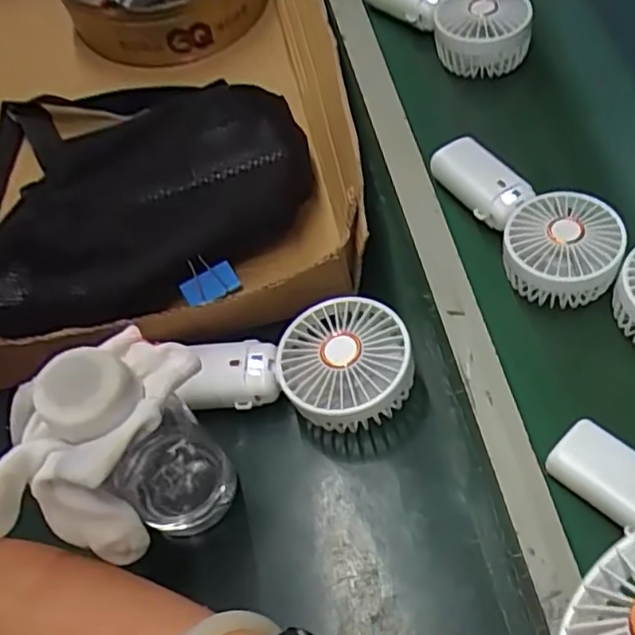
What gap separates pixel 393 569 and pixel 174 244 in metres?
0.273

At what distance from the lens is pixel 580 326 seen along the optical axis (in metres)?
0.476

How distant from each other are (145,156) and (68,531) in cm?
30.0

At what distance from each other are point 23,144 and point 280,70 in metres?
0.221

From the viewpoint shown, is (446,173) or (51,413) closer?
(51,413)

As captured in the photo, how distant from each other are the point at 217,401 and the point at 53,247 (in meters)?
0.158

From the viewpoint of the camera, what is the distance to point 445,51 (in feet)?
2.043

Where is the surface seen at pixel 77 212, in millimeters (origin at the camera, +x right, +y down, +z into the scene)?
(-163, -66, 513)

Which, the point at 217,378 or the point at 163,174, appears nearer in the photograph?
the point at 217,378

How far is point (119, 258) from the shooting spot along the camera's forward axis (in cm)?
49.0

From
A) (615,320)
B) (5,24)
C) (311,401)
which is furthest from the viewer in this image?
(5,24)

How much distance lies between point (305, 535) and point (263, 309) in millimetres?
155

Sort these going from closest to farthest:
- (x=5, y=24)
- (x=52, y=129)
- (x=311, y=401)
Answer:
(x=311, y=401)
(x=52, y=129)
(x=5, y=24)

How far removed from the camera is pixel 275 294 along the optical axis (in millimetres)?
446

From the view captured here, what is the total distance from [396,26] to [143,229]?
35.3cm

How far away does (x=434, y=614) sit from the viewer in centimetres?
35.4

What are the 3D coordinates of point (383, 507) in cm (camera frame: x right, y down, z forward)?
(4.3, 12.4, 39.6)

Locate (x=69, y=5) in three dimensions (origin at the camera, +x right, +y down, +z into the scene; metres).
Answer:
(-0.195, -0.247, 0.641)

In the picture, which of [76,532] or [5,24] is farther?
[5,24]

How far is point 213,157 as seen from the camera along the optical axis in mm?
516

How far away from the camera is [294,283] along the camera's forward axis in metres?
0.446

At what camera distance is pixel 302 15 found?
626 mm

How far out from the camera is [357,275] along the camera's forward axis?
474 mm
